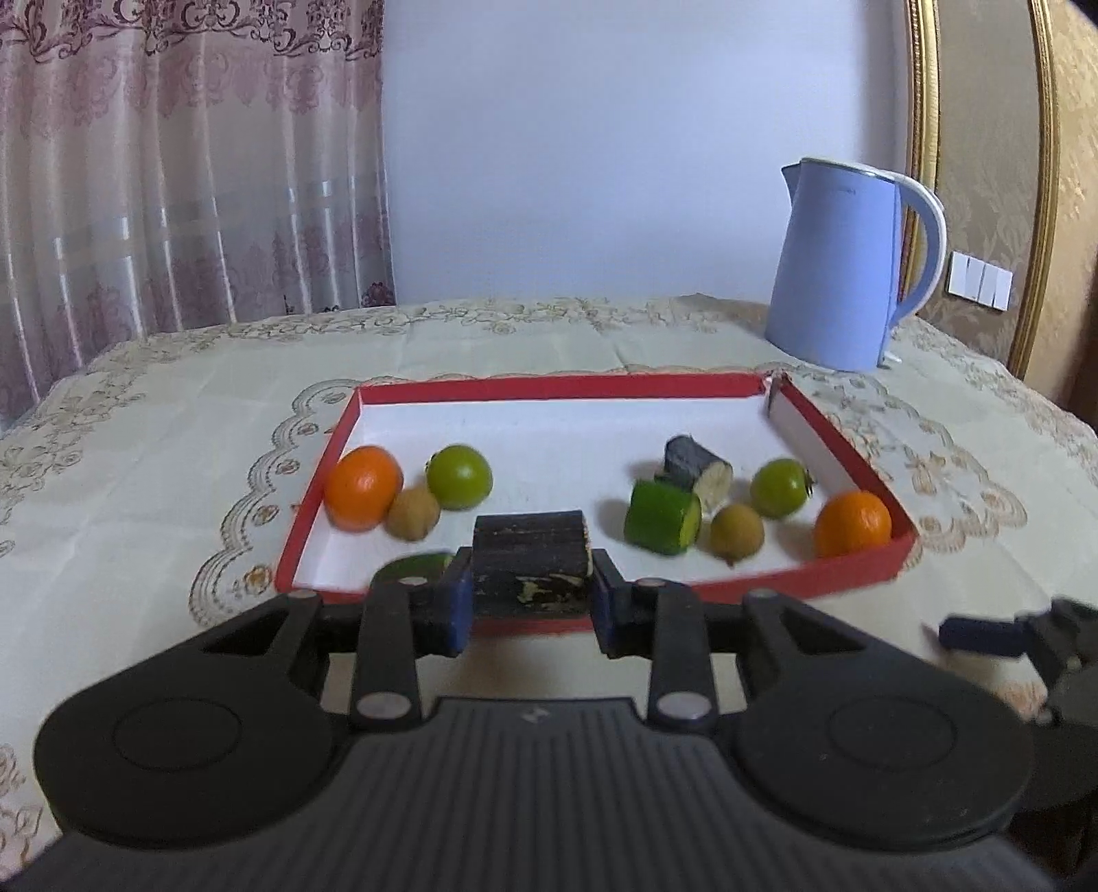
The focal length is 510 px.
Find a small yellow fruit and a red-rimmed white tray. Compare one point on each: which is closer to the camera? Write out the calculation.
Small yellow fruit: at (413, 515), depth ≈ 24.9 cm
Red-rimmed white tray: at (569, 441), depth ≈ 34.5 cm
Comparison: 24.9 < 34.5
Answer: small yellow fruit
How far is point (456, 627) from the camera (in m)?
0.095
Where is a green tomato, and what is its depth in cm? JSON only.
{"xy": [783, 484], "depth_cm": 26.7}
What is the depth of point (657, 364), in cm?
47.8
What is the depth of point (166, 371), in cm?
46.0
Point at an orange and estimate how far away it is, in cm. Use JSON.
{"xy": [364, 484], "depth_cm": 24.6}
